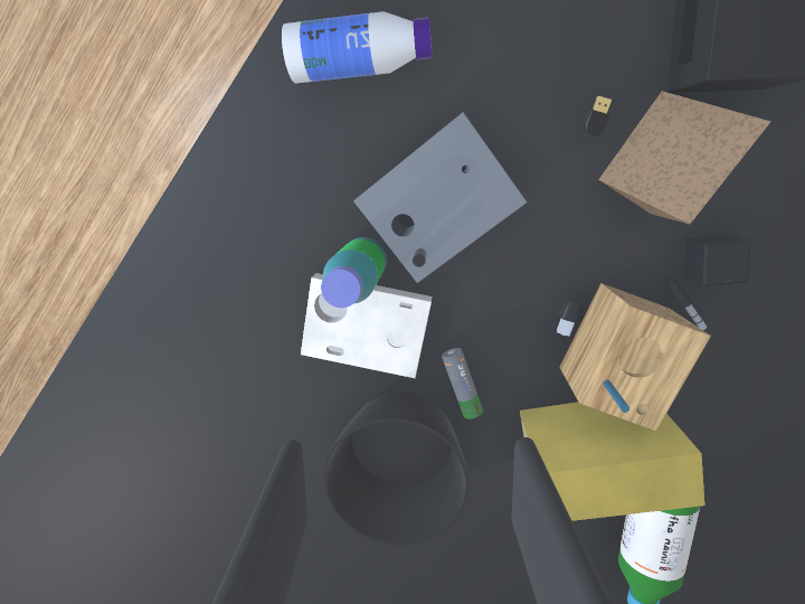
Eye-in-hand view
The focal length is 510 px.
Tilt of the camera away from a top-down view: 16 deg
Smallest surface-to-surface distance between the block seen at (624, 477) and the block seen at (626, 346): 0.4cm
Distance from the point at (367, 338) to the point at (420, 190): 15.9cm
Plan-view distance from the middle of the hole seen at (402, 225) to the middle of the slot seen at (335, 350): 14.8cm
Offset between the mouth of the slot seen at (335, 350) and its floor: 0.8cm
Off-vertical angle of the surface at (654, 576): 73 deg
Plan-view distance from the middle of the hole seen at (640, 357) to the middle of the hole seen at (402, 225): 22.3cm
